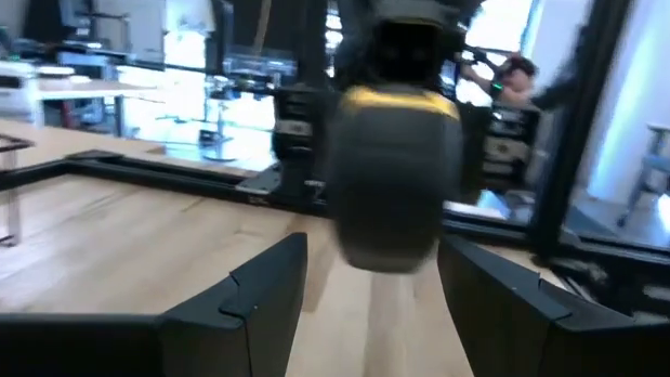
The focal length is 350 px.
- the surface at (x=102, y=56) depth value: 3638 mm.
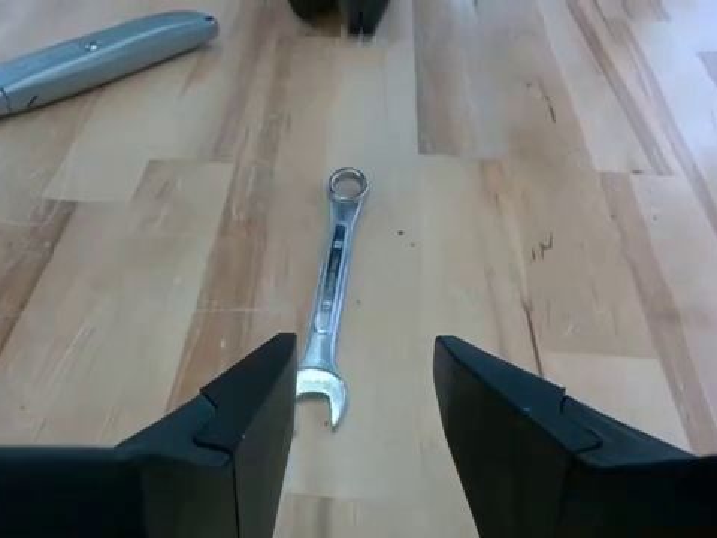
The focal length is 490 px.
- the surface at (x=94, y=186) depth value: 226 mm.
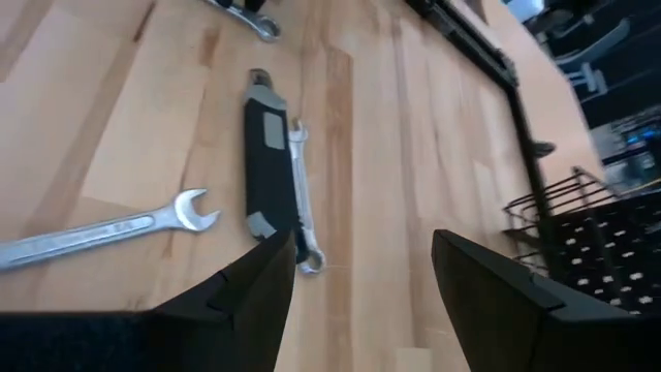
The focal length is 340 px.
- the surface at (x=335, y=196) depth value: 271 mm.
